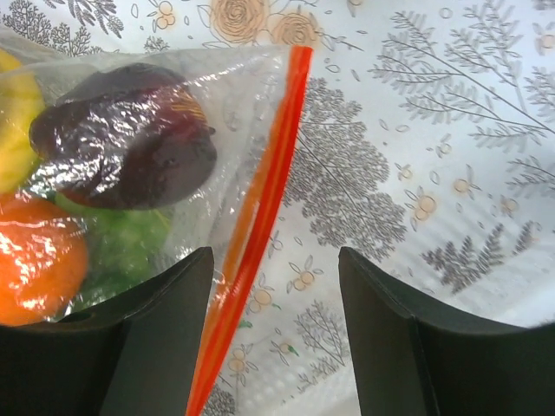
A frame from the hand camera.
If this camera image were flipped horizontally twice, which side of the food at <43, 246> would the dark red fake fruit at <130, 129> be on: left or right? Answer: Right
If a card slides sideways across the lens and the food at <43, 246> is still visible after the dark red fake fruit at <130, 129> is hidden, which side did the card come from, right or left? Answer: Right
